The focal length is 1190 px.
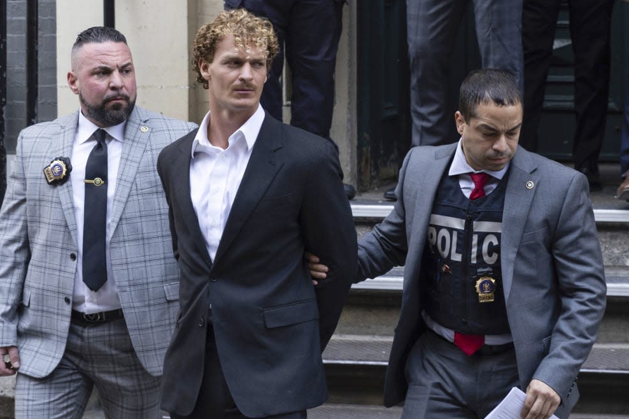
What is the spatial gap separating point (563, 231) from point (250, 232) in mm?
915

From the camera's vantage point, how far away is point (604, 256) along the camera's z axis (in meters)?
5.60

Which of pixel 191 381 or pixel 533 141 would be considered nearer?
pixel 191 381

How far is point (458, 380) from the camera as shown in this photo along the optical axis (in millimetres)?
3551

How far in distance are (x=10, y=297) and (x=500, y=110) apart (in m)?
1.82

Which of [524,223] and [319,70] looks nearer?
[524,223]

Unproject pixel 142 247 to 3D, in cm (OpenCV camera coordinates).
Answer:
(-59, 13, 404)

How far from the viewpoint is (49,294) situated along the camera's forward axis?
4031 millimetres

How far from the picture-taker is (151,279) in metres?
4.03

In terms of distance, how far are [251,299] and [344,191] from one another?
0.43 meters

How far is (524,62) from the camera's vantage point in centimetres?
615

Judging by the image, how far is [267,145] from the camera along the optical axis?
343cm

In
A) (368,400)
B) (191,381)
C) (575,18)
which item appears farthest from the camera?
(575,18)

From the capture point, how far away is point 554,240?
138 inches

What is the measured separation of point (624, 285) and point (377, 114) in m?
2.04

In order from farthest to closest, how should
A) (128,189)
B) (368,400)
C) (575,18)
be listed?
(575,18) > (368,400) > (128,189)

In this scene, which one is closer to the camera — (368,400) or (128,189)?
(128,189)

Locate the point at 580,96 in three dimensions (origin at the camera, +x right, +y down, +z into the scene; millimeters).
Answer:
(1397, -595, 6225)

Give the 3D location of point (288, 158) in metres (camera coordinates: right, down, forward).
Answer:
(-0.08, -0.15, 3.41)

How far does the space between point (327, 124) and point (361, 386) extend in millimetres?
1435

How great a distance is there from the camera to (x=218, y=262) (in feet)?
11.0

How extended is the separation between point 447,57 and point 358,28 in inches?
32.0

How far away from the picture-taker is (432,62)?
5.88m
